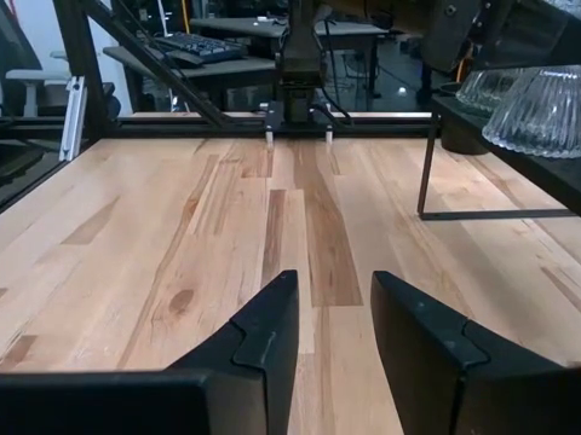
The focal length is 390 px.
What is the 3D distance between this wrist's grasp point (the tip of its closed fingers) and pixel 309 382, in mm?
182

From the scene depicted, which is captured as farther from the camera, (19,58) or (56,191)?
(19,58)

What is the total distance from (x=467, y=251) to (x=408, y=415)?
358 mm

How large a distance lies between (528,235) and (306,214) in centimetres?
25.0

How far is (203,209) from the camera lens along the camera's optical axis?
48.6cm

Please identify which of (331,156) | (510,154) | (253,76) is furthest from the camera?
(253,76)

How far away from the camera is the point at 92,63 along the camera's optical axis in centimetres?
68.2

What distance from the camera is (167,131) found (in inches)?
29.22

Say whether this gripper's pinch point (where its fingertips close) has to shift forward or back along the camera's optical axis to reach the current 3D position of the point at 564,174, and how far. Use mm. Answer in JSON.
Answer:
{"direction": "forward", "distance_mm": 122}

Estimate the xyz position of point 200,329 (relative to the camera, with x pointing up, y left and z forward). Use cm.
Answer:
(-8.8, 7.1, 30.9)

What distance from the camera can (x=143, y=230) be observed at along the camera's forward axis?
445 mm

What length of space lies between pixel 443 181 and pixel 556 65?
32.6 centimetres

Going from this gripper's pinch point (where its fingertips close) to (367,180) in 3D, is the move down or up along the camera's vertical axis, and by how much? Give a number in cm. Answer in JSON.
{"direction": "up", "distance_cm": 7.2}

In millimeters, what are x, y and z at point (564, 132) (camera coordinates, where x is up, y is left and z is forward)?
(57, -183, 256)

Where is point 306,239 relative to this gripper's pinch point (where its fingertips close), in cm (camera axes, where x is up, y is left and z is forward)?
(-0.5, -0.4, 31.6)

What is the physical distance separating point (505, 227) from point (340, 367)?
0.283 meters

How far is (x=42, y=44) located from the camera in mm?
1990

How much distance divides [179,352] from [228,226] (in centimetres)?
18.3

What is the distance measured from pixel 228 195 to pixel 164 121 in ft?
1.110

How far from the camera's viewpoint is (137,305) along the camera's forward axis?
335 mm

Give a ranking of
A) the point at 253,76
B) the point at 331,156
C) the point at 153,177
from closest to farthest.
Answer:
the point at 153,177, the point at 331,156, the point at 253,76

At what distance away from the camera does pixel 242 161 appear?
0.633 metres

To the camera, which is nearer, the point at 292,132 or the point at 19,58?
the point at 292,132

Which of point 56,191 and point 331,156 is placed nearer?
point 56,191

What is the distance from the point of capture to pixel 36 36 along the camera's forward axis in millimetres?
1960

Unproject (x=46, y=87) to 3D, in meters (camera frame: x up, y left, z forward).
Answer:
(0.619, 1.159, 1.884)

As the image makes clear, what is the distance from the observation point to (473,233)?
43.0cm
